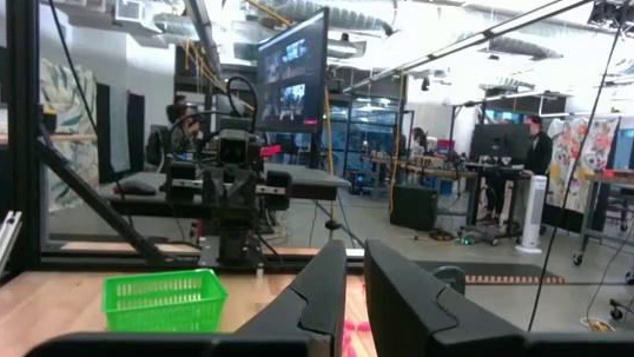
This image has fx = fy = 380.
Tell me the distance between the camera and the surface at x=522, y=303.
Around 2.76 m
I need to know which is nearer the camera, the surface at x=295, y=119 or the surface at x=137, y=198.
The surface at x=137, y=198
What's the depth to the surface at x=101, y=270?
Around 0.70 m
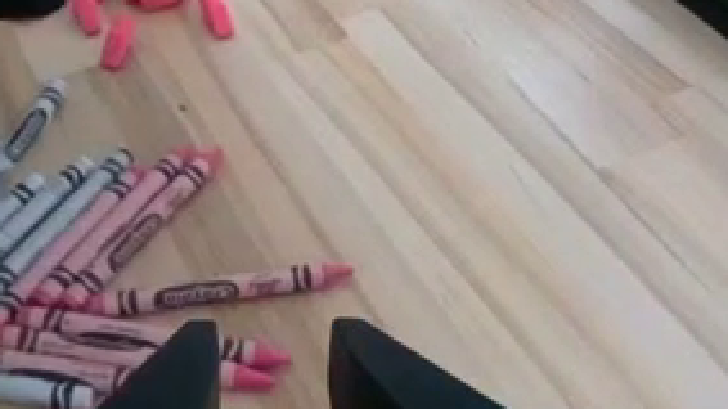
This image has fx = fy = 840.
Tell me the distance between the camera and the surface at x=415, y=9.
Around 0.41 m
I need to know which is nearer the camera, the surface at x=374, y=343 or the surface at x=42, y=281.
The surface at x=374, y=343
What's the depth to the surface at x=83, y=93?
Around 0.34 m
